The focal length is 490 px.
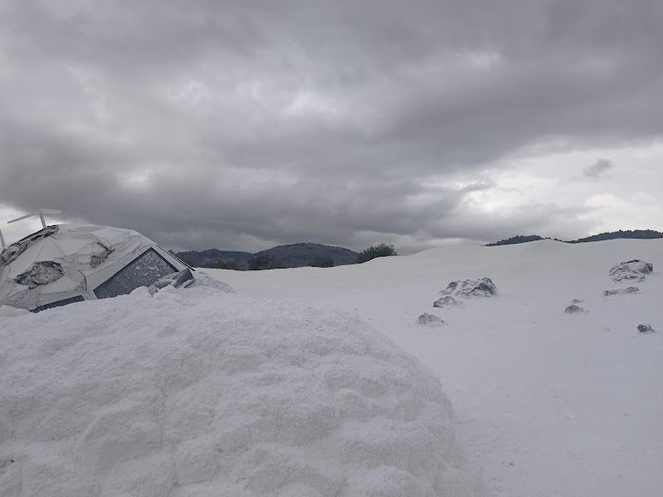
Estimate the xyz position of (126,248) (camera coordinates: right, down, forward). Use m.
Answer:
(-2.32, 0.00, 5.51)

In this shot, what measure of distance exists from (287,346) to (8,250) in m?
4.22

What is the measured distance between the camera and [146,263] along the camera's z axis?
5.54 metres

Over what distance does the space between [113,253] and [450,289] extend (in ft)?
22.4

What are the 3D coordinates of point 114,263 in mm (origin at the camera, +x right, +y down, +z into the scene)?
(-2357, 168, 5282)

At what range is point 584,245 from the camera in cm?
1484

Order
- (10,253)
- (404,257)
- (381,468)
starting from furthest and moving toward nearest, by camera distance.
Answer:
1. (404,257)
2. (10,253)
3. (381,468)

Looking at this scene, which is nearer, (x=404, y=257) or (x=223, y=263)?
(x=404, y=257)

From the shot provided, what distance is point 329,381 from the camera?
272 centimetres

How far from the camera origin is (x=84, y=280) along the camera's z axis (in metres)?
5.03

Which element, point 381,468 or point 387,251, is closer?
point 381,468

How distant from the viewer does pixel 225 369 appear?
2.66m

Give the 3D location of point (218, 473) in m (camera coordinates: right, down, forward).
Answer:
(-0.50, 1.00, 2.17)

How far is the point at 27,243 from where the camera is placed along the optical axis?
534 cm

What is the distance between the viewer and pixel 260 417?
2366 millimetres

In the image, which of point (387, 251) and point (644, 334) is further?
point (387, 251)

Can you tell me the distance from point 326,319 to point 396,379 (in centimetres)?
67

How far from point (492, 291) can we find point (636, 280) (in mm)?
2849

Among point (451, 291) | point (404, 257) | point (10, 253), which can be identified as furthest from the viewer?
point (404, 257)

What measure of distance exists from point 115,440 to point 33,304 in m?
3.25

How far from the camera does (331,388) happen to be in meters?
2.70

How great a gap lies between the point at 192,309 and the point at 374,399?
4.55ft

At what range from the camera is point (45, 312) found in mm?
3298
